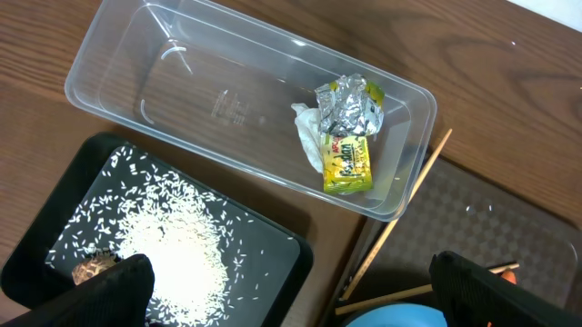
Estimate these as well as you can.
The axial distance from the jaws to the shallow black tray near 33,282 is 153 mm.
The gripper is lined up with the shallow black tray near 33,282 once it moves 277 mm to the left and 179 mm down.
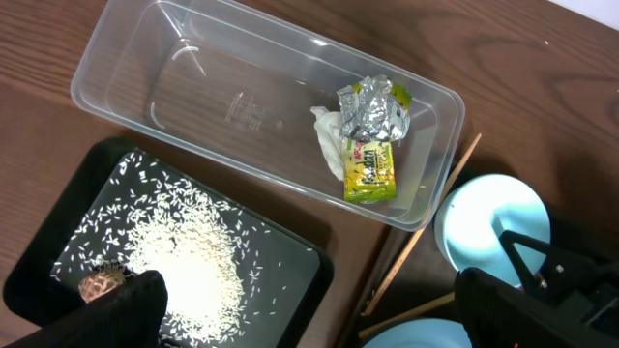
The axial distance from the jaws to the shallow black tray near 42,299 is 156 mm.
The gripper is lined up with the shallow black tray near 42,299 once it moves 272 mm to the left and 179 mm down.
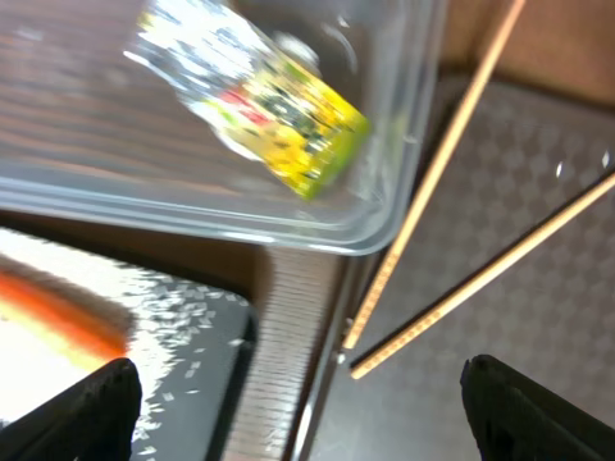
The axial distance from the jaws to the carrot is 131 mm.
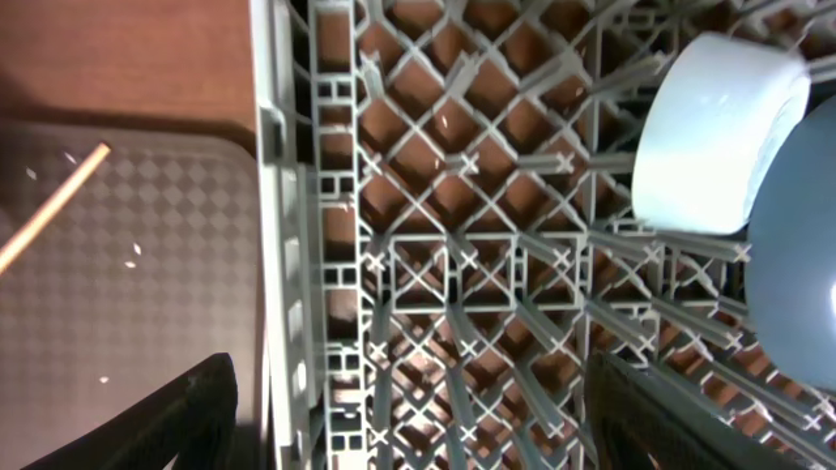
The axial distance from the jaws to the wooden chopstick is 217 mm.
